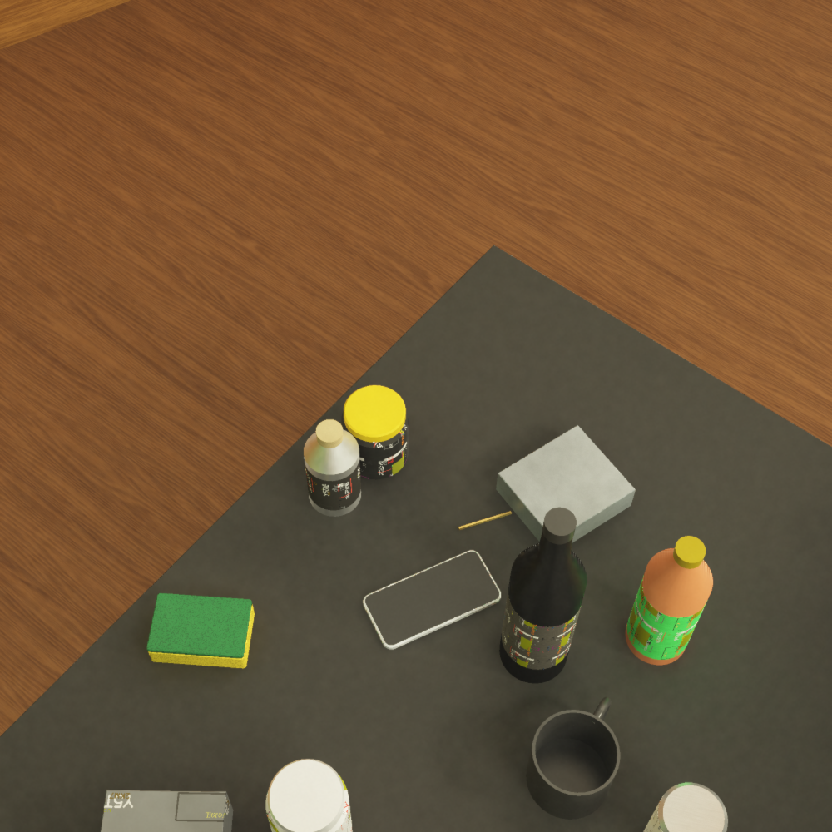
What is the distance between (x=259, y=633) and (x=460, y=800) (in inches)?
11.46

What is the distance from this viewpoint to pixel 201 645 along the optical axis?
4.642 feet

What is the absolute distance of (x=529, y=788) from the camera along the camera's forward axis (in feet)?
4.454

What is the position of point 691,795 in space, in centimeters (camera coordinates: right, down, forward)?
(26.3, 36.2, 124.0)

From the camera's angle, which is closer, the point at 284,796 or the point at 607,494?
the point at 284,796

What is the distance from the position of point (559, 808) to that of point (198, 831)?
36.3cm

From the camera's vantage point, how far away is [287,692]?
1.422m

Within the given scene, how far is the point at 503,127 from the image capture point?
10.196 ft

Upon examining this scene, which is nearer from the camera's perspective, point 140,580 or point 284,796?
point 284,796

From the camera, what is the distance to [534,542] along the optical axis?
1.526 m

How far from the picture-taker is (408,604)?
57.95 inches

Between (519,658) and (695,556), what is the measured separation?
0.754 ft

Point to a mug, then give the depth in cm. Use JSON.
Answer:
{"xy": [573, 762], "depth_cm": 137.7}

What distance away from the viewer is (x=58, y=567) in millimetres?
2459

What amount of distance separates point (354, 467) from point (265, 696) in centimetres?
27.2

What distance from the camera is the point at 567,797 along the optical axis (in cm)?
129.0

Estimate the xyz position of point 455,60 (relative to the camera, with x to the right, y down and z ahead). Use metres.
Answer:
(0.098, -0.885, 3.235)

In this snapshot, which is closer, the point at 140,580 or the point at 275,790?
the point at 275,790
